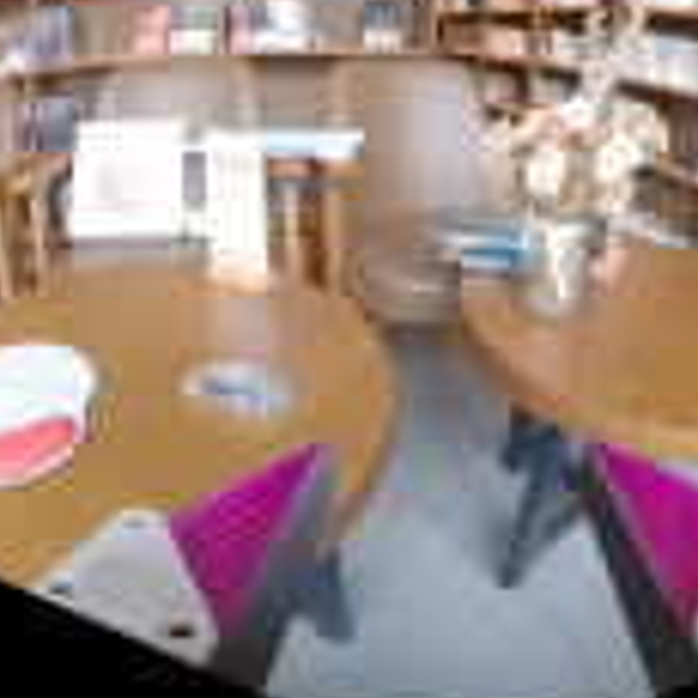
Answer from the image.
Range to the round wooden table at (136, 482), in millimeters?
441 mm

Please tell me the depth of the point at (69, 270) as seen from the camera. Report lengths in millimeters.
1027 mm

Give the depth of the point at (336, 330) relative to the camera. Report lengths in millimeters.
667 mm

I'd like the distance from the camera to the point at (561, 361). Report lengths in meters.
0.604 m

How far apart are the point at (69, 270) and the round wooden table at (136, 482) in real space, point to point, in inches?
30.2 in

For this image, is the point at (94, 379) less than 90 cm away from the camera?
yes

